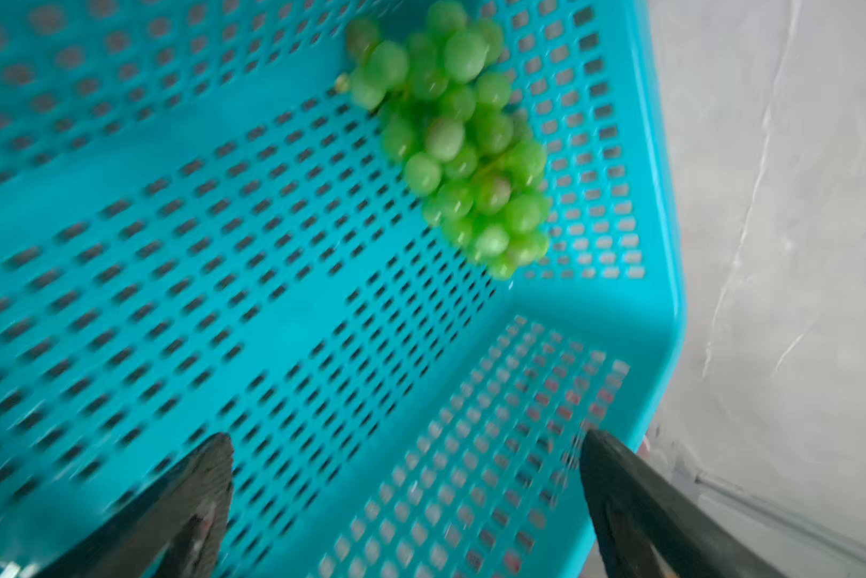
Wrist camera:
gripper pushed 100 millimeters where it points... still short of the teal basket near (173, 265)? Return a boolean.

False

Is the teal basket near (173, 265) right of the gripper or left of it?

left

